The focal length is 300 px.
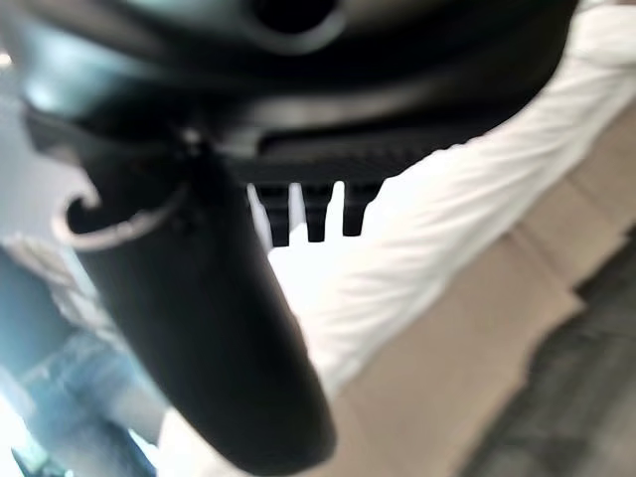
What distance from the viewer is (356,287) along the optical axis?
1.709ft

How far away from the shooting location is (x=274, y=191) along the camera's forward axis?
4.46 inches

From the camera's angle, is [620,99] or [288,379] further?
[620,99]

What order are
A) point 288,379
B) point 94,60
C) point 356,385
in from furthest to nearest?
point 356,385 → point 288,379 → point 94,60

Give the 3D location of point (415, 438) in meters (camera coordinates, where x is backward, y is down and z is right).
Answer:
(-0.490, 0.311, 0.161)

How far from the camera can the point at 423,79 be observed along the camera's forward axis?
0.049 m

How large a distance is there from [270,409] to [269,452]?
1.3 centimetres

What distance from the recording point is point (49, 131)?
52 mm

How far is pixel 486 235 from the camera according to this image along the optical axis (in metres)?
0.502

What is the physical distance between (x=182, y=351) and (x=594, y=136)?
0.734 metres

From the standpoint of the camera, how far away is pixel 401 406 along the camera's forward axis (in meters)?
0.488

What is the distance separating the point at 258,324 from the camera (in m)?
0.060

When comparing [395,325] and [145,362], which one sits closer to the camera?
[145,362]

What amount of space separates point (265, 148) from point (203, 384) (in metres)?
0.048

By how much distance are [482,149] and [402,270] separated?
0.278m

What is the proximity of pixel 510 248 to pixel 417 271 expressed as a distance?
0.168 m

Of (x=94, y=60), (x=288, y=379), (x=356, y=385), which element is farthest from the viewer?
(x=356, y=385)

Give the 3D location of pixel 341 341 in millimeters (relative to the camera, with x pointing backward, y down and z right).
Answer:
(-489, 152, 39)

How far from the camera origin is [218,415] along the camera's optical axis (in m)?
0.062

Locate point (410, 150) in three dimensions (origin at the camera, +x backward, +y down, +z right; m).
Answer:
(-0.063, -0.021, 0.020)

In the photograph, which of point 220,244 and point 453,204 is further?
point 453,204

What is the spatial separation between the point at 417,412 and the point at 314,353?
195 mm

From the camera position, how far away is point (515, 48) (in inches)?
1.82
